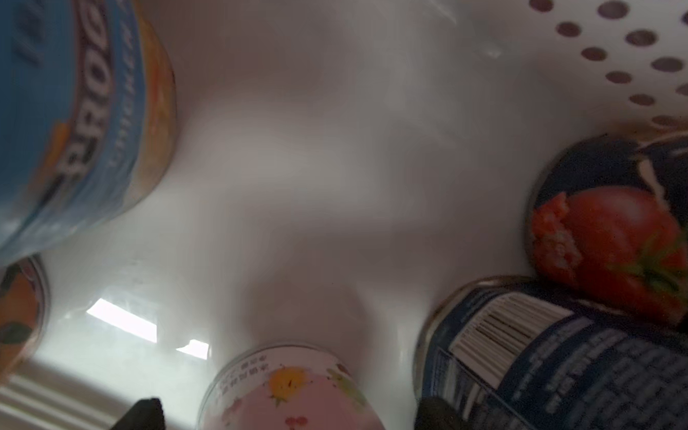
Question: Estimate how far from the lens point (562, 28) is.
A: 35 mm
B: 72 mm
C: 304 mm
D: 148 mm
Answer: D

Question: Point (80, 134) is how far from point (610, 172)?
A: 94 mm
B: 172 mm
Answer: B

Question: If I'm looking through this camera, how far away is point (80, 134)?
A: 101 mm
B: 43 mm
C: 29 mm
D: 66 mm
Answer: B

